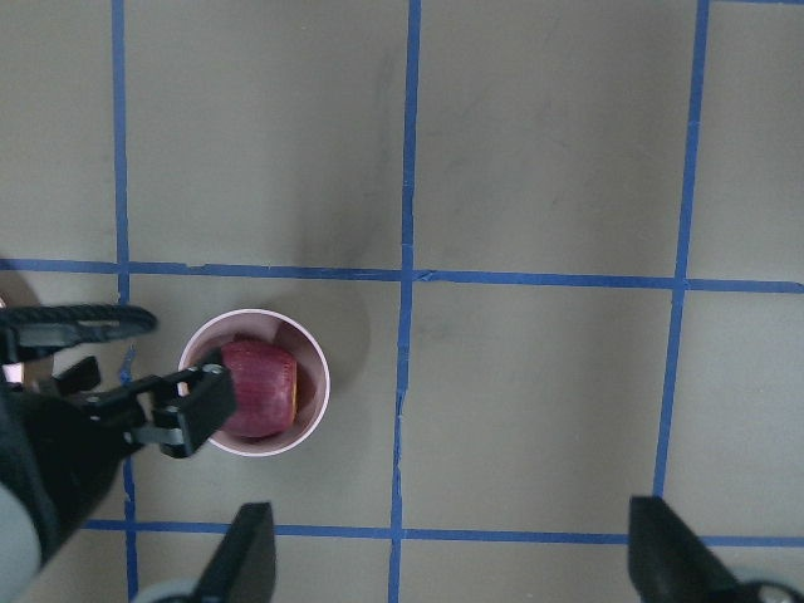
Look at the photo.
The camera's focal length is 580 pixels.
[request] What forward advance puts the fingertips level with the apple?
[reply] 29.5 cm
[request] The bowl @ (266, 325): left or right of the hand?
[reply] left
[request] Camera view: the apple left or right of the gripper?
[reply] left
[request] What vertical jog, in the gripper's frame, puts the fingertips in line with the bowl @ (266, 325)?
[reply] up 0.3 cm
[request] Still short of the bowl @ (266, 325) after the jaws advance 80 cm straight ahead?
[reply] no
